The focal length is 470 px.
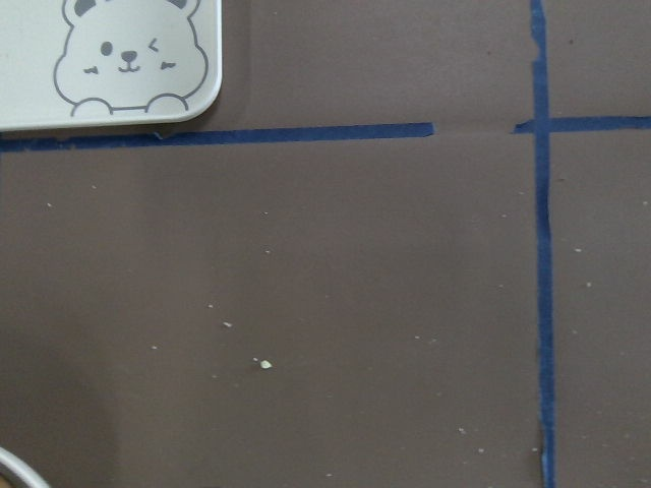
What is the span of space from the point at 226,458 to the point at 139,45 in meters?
0.303

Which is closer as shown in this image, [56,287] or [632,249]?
[632,249]

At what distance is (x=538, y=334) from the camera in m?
0.313

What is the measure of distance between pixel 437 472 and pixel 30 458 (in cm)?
28.9

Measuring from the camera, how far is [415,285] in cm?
32.2

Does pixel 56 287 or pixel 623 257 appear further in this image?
pixel 56 287

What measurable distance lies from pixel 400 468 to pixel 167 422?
164 mm

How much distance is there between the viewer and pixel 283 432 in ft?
1.063

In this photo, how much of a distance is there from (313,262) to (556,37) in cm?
22.8

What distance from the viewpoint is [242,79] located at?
34.0cm

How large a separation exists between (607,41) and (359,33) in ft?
0.556

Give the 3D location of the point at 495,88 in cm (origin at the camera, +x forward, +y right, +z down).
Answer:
(32.4, 11.6, -10.6)

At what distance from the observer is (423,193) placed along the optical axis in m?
0.324

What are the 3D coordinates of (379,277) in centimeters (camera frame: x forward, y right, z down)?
(32.4, 3.7, 2.4)

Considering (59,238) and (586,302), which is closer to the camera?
(586,302)

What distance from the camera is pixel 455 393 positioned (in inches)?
12.41

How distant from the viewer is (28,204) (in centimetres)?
34.9

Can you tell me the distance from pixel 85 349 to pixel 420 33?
32.8cm

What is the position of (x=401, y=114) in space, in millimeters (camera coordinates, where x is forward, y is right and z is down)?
(328, 52, -90)

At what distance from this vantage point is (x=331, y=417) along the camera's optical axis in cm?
32.2

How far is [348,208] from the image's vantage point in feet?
1.077
